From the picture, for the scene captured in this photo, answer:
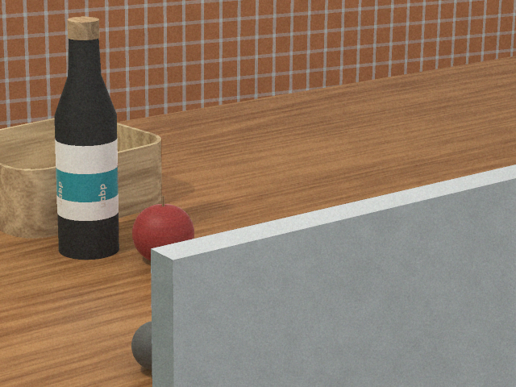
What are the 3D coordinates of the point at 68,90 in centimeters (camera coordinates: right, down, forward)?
(-18.0, -9.8, 133.7)

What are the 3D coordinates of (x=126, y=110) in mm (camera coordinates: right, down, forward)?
(-384, -241, 4101)

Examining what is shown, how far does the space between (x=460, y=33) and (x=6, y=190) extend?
3.322 meters

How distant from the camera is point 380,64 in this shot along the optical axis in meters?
4.467

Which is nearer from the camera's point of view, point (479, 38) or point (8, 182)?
point (8, 182)

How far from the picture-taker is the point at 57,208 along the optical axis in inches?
54.29

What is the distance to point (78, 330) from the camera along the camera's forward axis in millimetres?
1205

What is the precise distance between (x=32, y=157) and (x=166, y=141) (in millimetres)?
241

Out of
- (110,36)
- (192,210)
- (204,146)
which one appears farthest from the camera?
(110,36)

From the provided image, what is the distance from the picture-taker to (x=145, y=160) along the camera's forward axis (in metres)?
1.504

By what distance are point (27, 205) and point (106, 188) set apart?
0.108 meters

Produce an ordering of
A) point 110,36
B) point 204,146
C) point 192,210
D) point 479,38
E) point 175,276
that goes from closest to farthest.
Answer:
point 175,276, point 192,210, point 204,146, point 110,36, point 479,38

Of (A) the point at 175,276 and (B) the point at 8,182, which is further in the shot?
(B) the point at 8,182

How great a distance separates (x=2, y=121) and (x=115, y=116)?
264.5 cm

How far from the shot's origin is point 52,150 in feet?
5.299

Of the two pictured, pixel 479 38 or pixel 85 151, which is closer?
pixel 85 151

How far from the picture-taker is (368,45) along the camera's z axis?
4.426 metres

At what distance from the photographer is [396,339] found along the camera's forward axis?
0.800 meters

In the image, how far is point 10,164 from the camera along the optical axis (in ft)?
5.176

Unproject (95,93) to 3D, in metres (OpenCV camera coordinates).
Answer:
(-0.154, -0.095, 1.336)

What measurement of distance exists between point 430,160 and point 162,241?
0.499 meters

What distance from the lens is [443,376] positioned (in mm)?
833

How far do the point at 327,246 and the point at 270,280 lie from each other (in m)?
0.040
